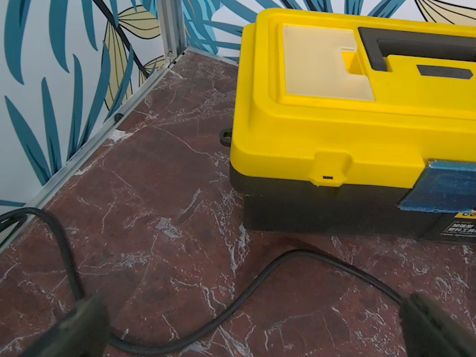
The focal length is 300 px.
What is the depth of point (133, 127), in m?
0.418
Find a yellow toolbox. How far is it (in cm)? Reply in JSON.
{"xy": [454, 133], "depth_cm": 20.8}
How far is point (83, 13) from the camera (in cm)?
38.2
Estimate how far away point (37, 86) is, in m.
0.353
